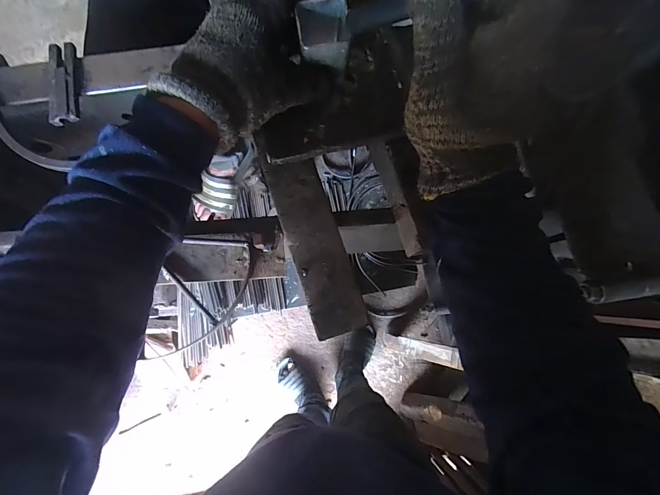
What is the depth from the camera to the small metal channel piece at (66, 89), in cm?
38.3
